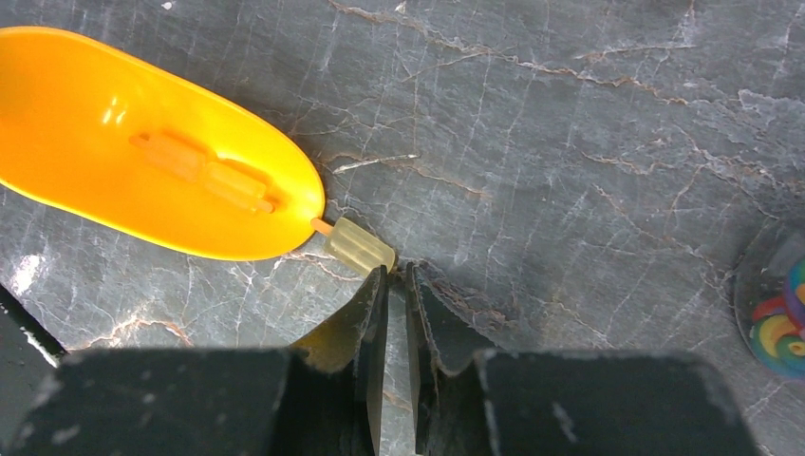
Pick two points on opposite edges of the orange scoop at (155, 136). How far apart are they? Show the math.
Actual size ≈ 5.8 cm
Opposite edges: (122, 230), (177, 77)
Size in the image = √((177 - 122)² + (230 - 77)²) = 163 px
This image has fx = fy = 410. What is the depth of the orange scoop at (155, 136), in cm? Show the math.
Depth = focal length · actual size / size in the image = 410 · 5.8 / 163 = 14.6 cm
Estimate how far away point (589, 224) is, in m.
0.140
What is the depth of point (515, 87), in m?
0.145
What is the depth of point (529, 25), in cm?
14.3
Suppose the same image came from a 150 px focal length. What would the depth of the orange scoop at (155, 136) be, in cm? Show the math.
Depth = focal length · actual size / size in the image = 150 · 5.8 / 163 = 5.3 cm
